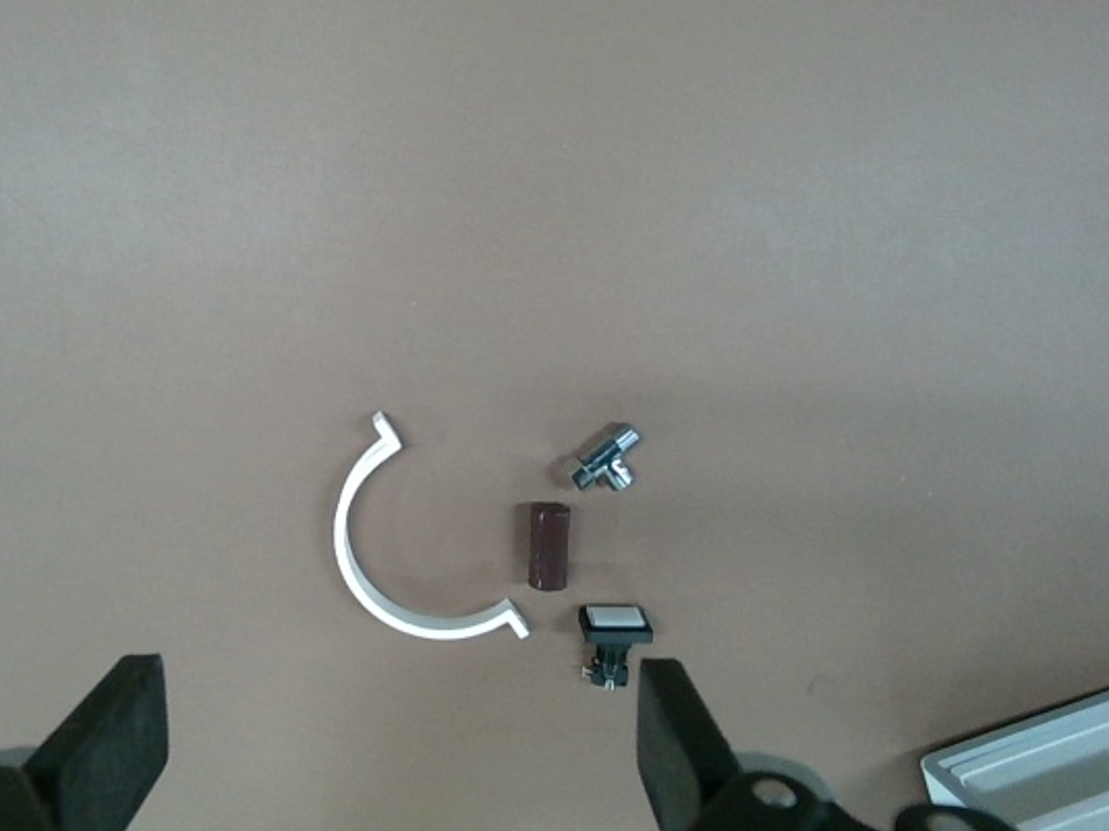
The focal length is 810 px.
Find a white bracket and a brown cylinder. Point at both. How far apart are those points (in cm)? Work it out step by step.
White bracket: at (434, 628), depth ~ 60.3 cm
Brown cylinder: at (550, 517), depth ~ 58.7 cm
Gap across the image ~ 12.1 cm
Depth gap = 60.3 - 58.7 = 1.6 cm
Distance = sqrt(gap across the image**2 + depth gap**2) = sqrt(12.1**2 + 1.6**2) = 12.2 cm
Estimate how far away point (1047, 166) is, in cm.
58.8
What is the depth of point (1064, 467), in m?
0.624
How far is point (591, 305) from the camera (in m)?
0.588
